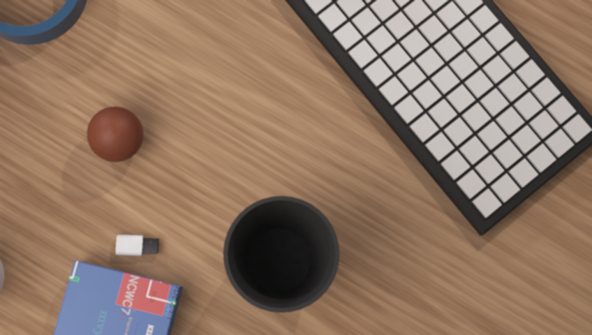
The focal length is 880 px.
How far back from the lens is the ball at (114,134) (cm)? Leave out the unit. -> 65.1
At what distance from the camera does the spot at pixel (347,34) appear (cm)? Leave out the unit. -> 69.6
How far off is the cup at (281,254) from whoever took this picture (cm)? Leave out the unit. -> 68.0
